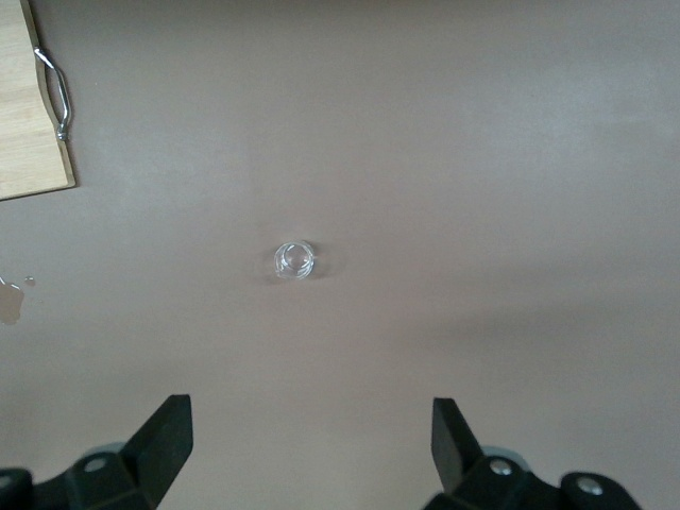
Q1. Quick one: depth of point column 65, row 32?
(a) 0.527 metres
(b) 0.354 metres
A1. (a) 0.527 metres

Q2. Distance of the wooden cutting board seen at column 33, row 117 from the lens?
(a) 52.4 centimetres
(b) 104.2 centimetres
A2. (a) 52.4 centimetres

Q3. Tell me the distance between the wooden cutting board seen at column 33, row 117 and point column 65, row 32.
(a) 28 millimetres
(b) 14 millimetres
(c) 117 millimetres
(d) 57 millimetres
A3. (c) 117 millimetres

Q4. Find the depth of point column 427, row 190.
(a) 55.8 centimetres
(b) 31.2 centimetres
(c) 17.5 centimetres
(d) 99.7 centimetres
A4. (a) 55.8 centimetres

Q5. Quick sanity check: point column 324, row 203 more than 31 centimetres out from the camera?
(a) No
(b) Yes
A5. (b) Yes

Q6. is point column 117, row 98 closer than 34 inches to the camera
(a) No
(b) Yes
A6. (b) Yes

